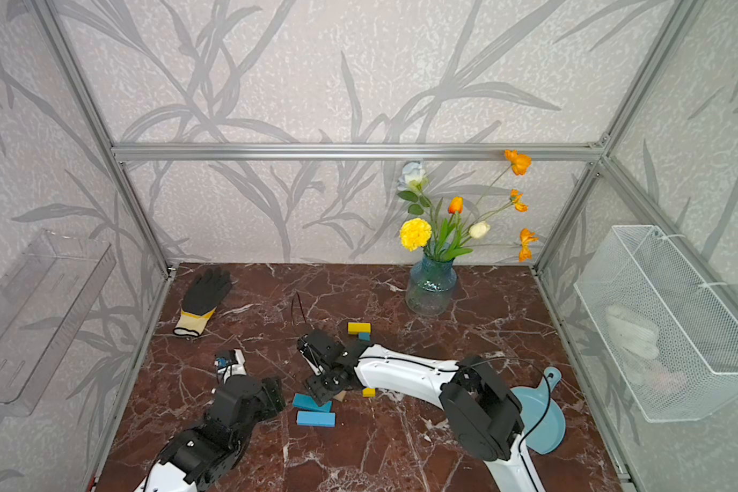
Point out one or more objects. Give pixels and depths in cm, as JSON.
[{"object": "blue glass vase", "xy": [431, 279], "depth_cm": 102.9}, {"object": "artificial flower bouquet", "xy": [452, 228], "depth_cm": 98.7}, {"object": "white wire basket", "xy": [688, 359], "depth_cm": 61.8}, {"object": "white cloth in basket", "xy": [637, 336], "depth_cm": 77.3}, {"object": "black yellow work glove", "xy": [203, 294], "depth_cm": 115.6}]
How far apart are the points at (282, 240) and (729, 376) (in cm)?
101.6
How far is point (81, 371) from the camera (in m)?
0.887
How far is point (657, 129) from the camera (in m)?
0.835
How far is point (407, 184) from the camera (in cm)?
97.7
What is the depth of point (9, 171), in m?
0.689
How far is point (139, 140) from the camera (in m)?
0.957
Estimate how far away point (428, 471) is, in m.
0.848
